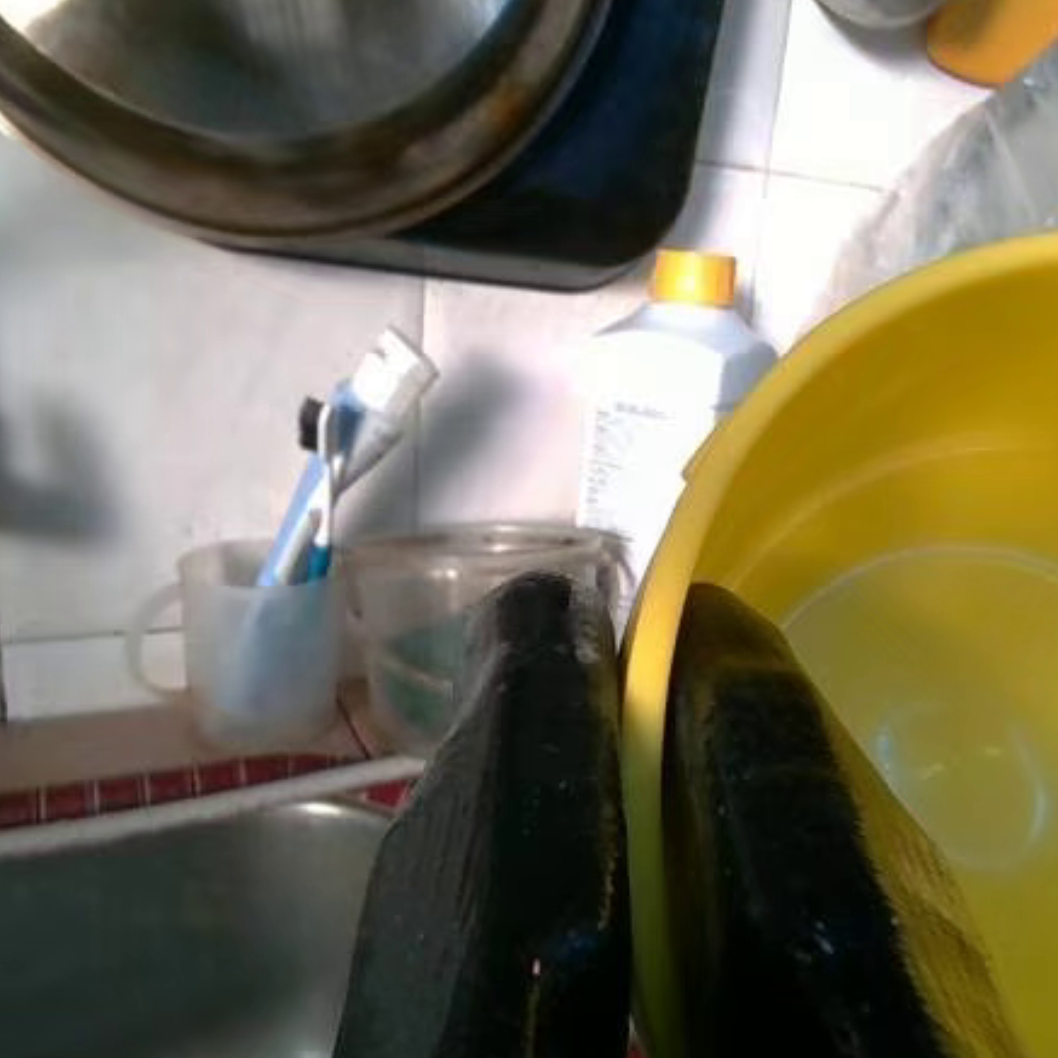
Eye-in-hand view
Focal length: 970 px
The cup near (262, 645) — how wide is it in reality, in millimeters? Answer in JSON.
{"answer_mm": 89}

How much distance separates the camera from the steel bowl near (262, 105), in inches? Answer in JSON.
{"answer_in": 13.7}

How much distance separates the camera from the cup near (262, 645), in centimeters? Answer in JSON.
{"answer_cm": 41.6}

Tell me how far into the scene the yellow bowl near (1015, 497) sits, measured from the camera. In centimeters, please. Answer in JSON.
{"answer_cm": 13.5}

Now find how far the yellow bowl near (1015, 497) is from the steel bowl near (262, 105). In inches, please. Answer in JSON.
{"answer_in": 12.3}

